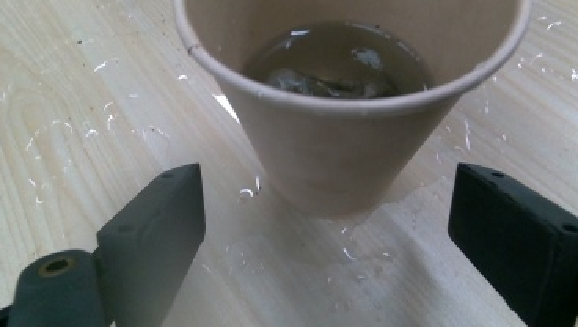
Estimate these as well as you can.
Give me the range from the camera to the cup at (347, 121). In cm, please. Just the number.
6.0
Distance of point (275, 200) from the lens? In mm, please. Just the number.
138
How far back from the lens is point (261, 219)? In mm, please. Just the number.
134
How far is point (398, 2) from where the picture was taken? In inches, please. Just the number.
4.2
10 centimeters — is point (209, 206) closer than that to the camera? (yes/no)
no
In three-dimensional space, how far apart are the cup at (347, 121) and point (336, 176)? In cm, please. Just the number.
2.9
